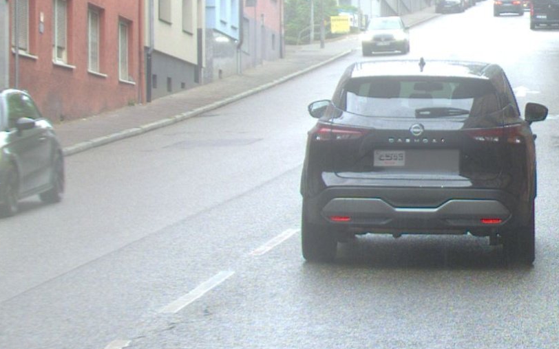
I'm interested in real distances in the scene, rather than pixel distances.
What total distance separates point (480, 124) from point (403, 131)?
571 millimetres

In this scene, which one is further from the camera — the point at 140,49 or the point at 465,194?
the point at 140,49

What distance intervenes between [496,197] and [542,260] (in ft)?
2.25

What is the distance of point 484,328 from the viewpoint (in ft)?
47.1

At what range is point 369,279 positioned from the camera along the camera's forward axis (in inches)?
680

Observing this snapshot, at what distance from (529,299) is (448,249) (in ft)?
5.16

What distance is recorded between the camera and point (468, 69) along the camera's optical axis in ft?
58.4

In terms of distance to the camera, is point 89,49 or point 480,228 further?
point 89,49

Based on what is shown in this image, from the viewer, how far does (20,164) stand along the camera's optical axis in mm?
25108

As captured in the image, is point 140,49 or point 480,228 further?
point 140,49

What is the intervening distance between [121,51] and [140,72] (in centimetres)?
157

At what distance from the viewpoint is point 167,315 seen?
579 inches

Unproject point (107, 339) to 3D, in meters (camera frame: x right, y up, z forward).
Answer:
(-0.98, -0.94, 13.56)

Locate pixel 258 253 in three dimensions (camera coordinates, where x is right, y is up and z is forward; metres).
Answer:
(-0.17, -0.65, 19.36)

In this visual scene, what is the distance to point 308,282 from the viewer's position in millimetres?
16876

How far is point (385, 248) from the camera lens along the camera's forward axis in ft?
57.1

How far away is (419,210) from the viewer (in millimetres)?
17324

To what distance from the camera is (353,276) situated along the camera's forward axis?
1741 centimetres

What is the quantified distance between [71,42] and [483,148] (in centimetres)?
3028

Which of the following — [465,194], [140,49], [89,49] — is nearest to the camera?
[465,194]

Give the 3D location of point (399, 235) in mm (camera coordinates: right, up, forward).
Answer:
(893, -447, 17504)

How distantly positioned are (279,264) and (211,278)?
3.43ft

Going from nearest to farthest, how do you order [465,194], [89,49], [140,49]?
[465,194] → [89,49] → [140,49]
